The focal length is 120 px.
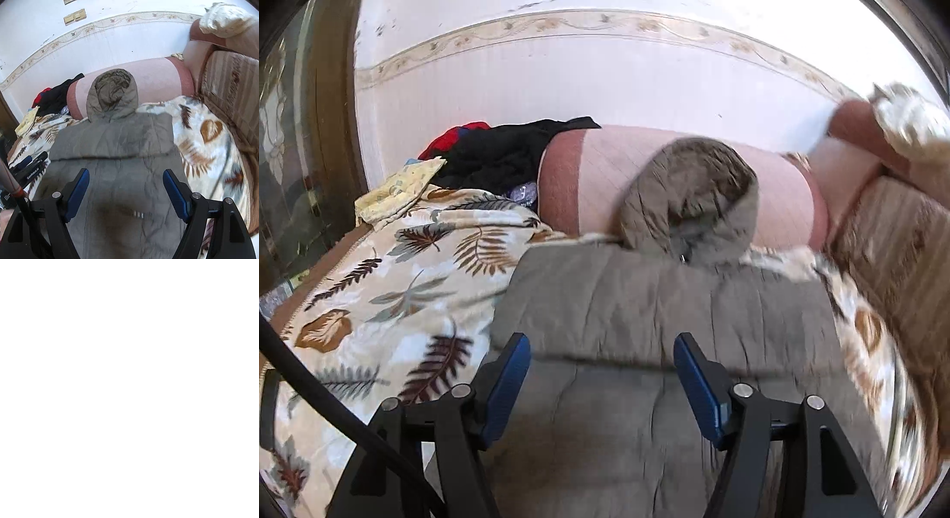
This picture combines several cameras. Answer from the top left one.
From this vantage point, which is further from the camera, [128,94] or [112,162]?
[128,94]

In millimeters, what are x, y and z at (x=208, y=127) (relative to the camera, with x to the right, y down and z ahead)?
(337, -14, 441)

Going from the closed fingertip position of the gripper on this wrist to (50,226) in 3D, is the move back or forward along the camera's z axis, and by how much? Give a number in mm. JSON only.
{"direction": "back", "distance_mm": 88}

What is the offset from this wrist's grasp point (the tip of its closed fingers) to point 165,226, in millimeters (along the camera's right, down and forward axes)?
(85, 171, 76)

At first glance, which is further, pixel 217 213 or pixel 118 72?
pixel 118 72

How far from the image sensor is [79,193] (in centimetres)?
8.0

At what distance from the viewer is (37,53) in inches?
26.15

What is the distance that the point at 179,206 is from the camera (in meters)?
0.07

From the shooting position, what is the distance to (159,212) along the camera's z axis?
0.770 feet

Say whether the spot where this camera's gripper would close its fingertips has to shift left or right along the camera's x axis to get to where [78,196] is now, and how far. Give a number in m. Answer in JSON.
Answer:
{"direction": "left", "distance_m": 0.037}

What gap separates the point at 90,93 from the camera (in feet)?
1.88

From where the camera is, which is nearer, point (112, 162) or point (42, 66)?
point (112, 162)

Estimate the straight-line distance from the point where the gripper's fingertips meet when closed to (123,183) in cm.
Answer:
22.6

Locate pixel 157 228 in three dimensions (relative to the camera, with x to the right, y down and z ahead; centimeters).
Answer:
(6.6, 22.3, 20.5)

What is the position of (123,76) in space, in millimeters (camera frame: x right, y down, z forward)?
(-31, -275, 587)

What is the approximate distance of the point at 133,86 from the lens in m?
0.56

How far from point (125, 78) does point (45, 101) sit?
676 millimetres

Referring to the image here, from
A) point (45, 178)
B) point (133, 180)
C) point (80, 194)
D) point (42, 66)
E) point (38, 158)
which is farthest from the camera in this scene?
point (42, 66)

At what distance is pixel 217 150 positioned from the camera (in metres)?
0.36

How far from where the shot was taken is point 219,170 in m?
0.30

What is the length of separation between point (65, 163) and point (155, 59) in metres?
0.82

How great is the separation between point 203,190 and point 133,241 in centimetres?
22.9

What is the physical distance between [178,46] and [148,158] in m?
0.88

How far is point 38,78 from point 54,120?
1.746 feet

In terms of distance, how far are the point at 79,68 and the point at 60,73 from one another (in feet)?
0.60

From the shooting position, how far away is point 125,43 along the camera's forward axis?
2.385 ft

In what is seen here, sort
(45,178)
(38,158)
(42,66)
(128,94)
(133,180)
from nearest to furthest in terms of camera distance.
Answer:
(38,158) < (133,180) < (45,178) < (128,94) < (42,66)
